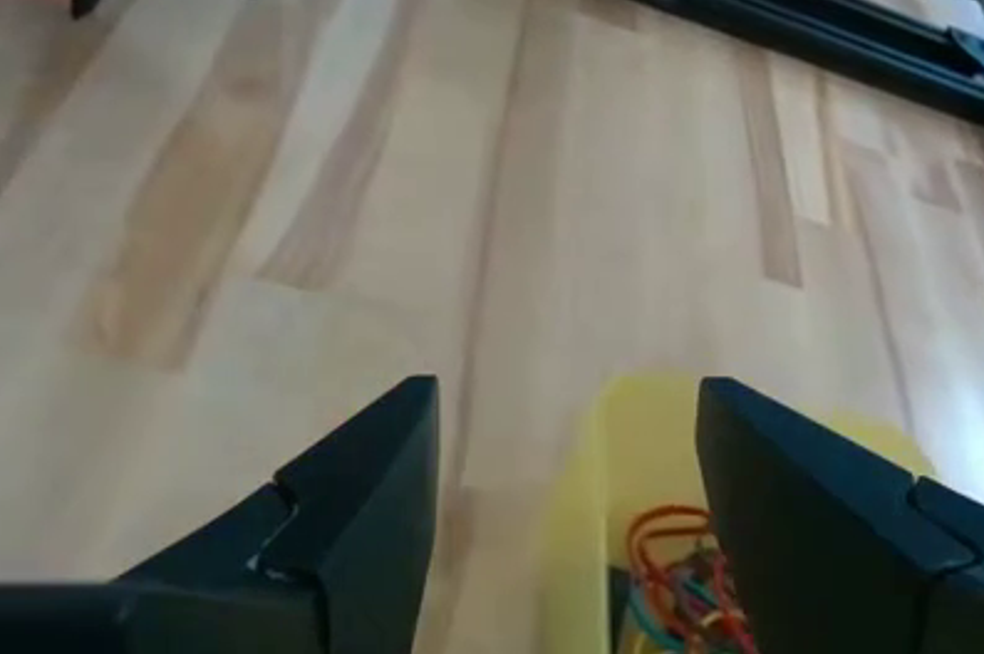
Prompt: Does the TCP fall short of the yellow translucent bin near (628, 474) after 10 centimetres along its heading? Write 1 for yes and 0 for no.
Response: 1

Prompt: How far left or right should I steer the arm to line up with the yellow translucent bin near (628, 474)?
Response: I'd say 0.030 metres right.

